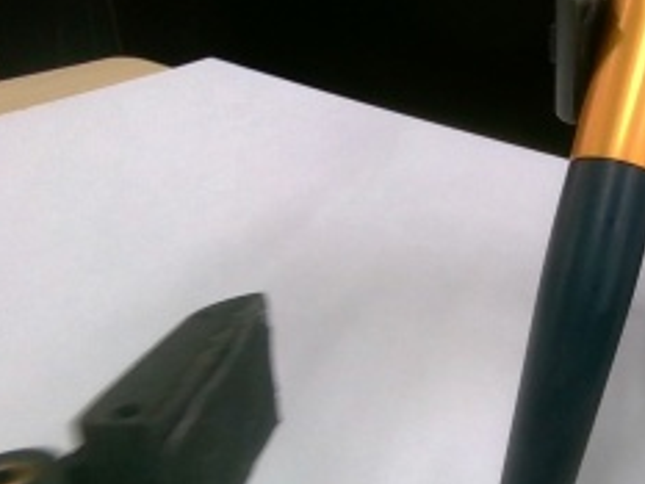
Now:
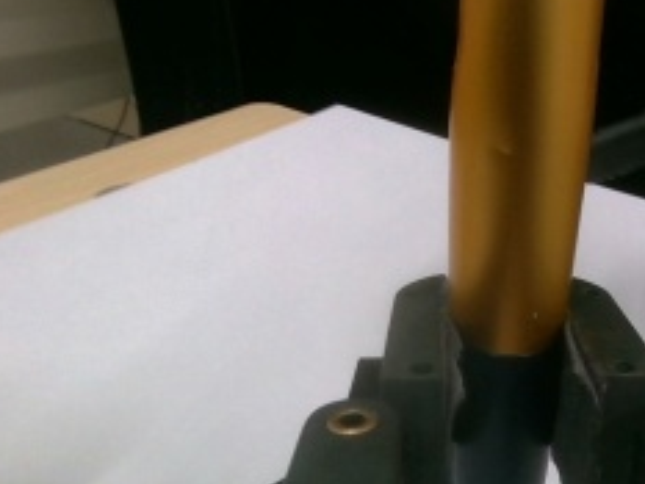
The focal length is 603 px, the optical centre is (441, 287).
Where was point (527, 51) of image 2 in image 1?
moved
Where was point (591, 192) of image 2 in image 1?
[480, 145]
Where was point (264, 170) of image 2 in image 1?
[107, 121]
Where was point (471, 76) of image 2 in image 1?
moved
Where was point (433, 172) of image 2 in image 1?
[309, 126]
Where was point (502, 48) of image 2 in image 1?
moved
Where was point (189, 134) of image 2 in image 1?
[24, 86]
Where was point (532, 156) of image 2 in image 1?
moved
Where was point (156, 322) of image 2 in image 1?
out of view
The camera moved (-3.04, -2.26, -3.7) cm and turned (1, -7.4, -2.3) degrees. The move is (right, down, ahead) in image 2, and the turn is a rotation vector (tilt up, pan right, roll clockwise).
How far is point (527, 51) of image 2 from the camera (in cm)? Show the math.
Match in image 1: it moved, so can't triangulate
Depth by eye ≈ 7.1 cm
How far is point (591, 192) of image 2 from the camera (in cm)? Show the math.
Match in image 1: (480, 145)
Lens distortion: small
Corrected for the turn = (480, 145) rotated by (-1, 7.4, 2.3) degrees = (565, 157)
Parallax in y = 157 − 192 = -35 px
Pixels from centre = 157 − 287 = -130 px
Depth = (focal length × move down − pixels from centre × move ahead) ÷ parallax = (603 × (-2.26) − (-130) × (-3.7)) ÷ (-35) = (-1362.78 − 481) ÷ (-35) = -1843.78 ÷ (-35) = 52.7 cm
